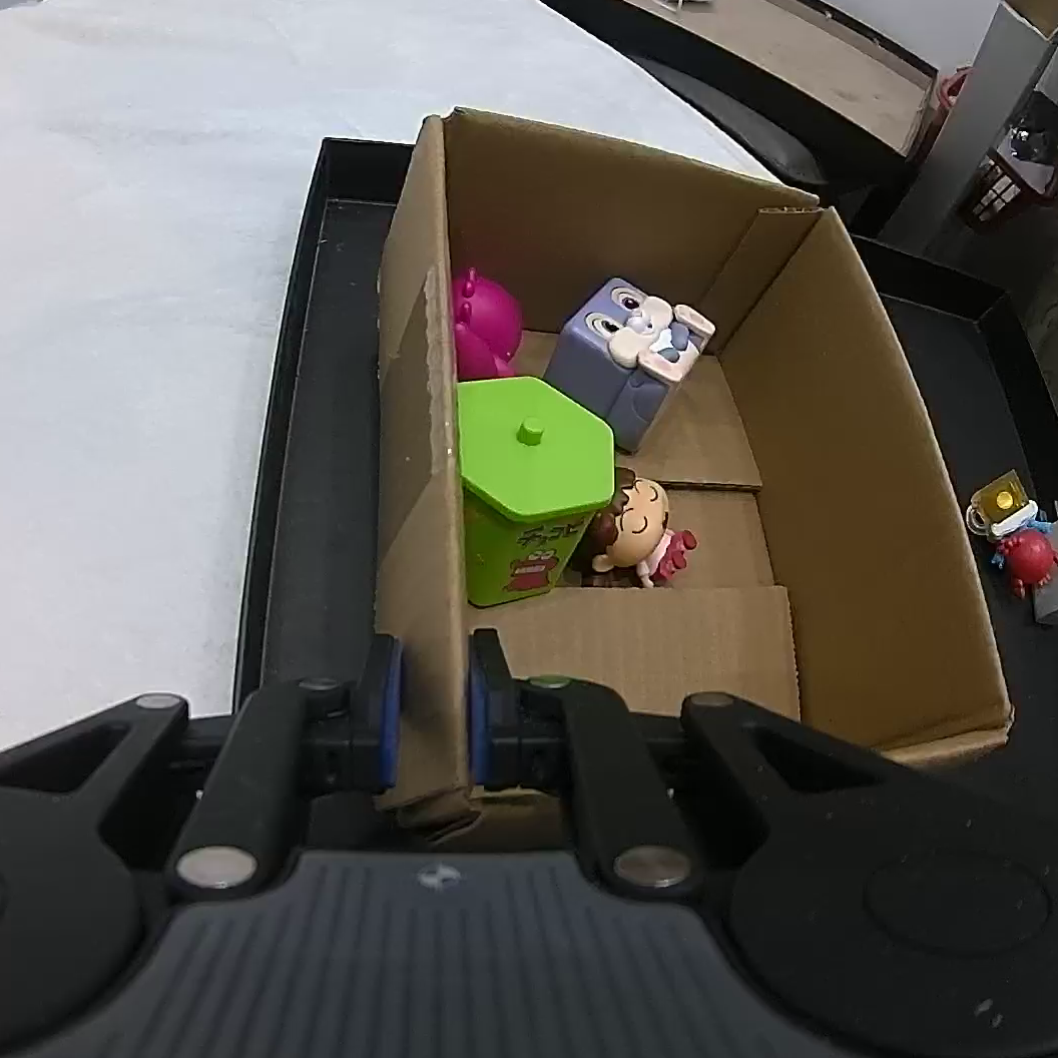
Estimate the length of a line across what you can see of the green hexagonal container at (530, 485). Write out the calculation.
True size ~ 6.4 cm
Edges: (531, 376), (544, 593)
Size in the image = sqrt((544 - 531)**2 + (593 - 376)**2) = 217 px
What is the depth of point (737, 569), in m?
0.250
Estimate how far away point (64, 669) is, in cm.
20.9
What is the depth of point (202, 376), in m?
0.275
